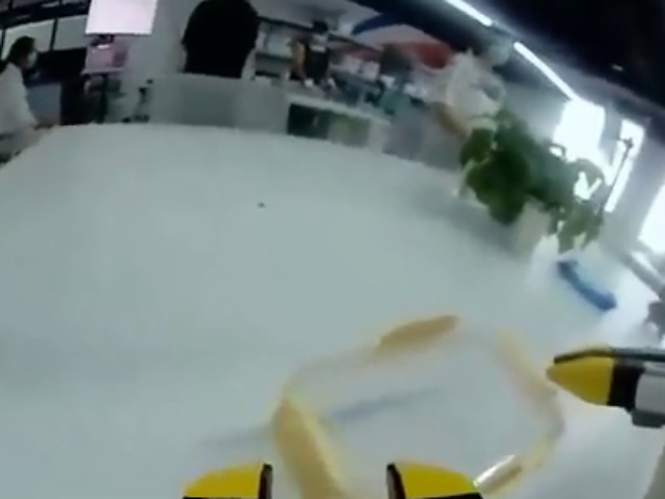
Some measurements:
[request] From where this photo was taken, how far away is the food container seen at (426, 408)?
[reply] 9.9 inches
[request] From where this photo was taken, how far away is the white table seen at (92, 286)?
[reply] 10.4 inches
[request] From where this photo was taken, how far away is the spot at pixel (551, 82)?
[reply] 151.5 inches
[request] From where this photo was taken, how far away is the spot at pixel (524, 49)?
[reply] 149.4 inches
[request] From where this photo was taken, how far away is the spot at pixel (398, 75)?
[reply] 149.8 inches
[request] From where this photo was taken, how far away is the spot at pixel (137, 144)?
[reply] 26.7 inches
